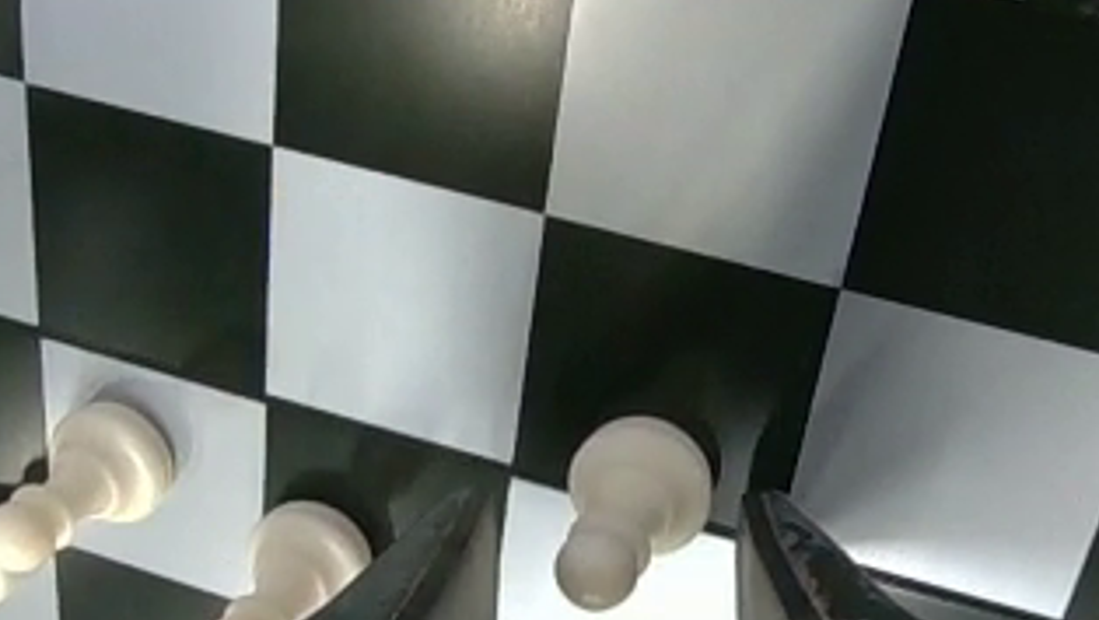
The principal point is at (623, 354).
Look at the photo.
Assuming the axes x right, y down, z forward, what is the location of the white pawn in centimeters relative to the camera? (0.1, 1.4, 14.4)
